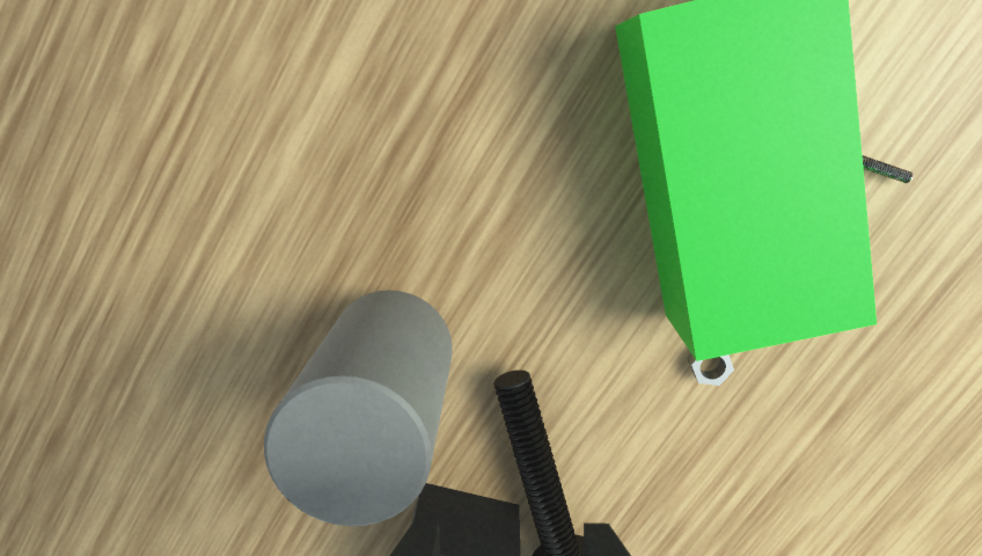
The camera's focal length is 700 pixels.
Give me the depth of the bolt near 536,466. Answer in metres. Answer: Approximately 0.179 meters
Tell me the gap between the fingertips and the cylinder near 364,412. Answer in metres. Answer: Approximately 0.037 meters
offset fingertips→the block near 752,169, gripper frame, all three axes
Answer in metres. Answer: Right: 0.048 meters, up: 0.052 meters, forward: 0.050 meters
